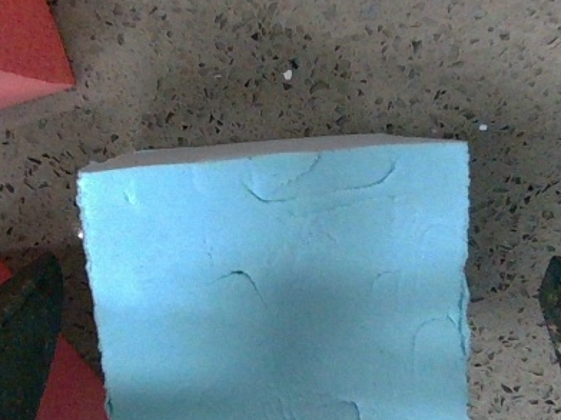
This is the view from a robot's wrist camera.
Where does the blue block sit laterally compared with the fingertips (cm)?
0.3 to the left
